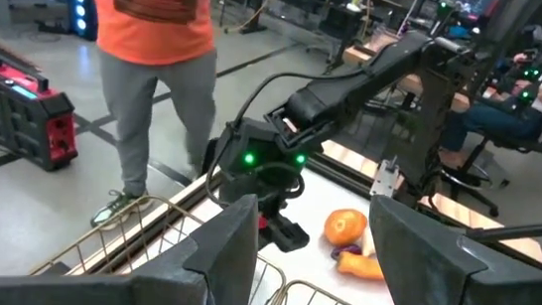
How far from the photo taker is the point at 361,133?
270.3 cm

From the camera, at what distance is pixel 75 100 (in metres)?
2.288

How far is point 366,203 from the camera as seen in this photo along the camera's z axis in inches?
29.45

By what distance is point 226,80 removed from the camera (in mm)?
3178

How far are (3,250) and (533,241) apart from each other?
183.2cm

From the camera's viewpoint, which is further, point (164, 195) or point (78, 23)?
point (78, 23)

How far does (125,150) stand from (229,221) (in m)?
1.493

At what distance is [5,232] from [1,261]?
0.151m

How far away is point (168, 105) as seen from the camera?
2.537m

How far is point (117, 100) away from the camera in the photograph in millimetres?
1263

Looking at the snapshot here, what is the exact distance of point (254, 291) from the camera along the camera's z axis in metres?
0.496

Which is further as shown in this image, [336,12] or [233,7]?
[233,7]

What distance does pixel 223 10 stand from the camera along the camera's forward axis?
16.477ft

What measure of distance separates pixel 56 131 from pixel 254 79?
81.82 inches

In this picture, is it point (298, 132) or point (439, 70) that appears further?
point (439, 70)

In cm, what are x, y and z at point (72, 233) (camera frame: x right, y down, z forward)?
(-88.0, 36.2, 145.7)

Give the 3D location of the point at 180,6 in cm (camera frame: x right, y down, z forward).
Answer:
(-29.5, -47.5, 106.1)

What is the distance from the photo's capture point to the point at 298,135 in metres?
0.413

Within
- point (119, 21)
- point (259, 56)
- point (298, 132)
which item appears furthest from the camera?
point (259, 56)

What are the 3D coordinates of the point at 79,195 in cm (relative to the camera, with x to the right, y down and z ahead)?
(-95.5, 21.4, 164.0)

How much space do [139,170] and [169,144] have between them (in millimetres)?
641

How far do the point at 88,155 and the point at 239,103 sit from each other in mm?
1327

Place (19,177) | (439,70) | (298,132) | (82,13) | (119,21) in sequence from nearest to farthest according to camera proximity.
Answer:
(298,132), (439,70), (119,21), (19,177), (82,13)
